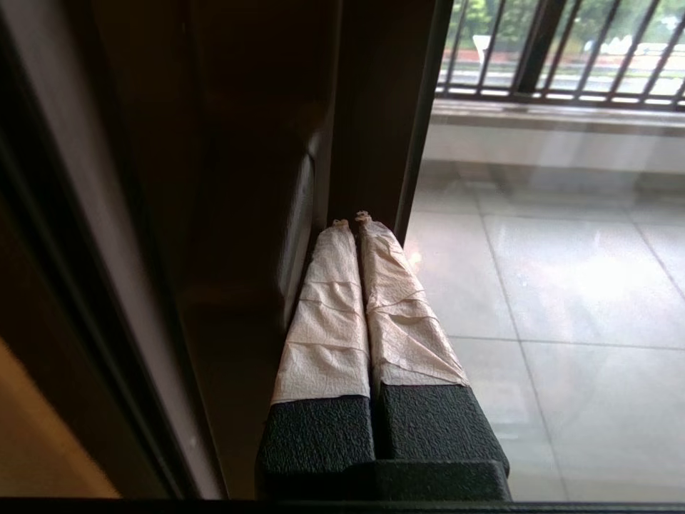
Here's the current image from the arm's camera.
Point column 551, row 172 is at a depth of 1.900 metres.
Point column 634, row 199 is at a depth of 1.979 metres.
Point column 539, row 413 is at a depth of 1.267 metres.
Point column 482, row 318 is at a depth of 1.479 metres.
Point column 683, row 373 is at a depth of 1.409 metres.
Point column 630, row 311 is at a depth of 1.563 metres.
